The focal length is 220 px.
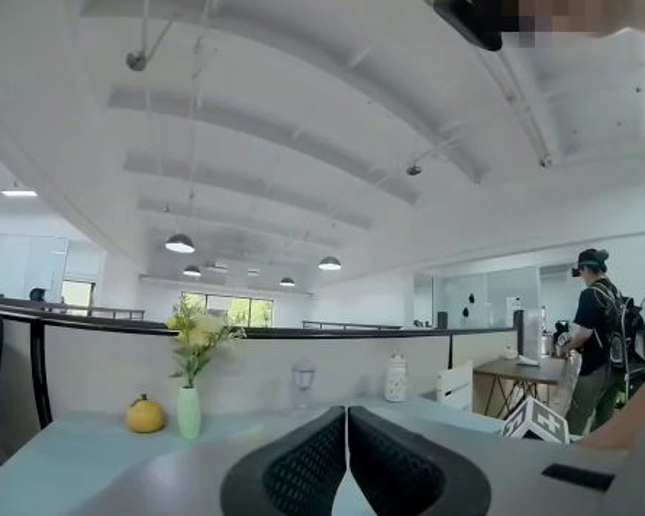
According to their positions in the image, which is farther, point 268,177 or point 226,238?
point 226,238

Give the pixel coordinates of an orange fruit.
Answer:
(145, 413)

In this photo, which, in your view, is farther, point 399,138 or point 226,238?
point 226,238

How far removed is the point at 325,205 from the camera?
5.133 meters

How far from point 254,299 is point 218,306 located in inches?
39.94

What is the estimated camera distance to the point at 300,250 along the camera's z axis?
255.87 inches

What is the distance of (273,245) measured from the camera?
630.0 centimetres

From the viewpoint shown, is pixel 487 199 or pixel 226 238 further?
pixel 226 238

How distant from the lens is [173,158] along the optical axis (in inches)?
136.60

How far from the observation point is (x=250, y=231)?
5.626 meters

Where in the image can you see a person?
[594, 338]

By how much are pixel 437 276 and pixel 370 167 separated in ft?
10.333

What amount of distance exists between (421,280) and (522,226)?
276.7 centimetres

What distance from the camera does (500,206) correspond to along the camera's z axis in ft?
10.244

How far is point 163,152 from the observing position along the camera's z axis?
328.0cm

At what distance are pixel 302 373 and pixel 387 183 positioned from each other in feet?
13.910

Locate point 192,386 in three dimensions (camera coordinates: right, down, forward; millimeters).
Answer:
(-320, 292, 426)

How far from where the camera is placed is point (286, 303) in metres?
5.866

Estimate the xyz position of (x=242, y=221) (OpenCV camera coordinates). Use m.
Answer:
(-1.971, -0.946, 5.383)
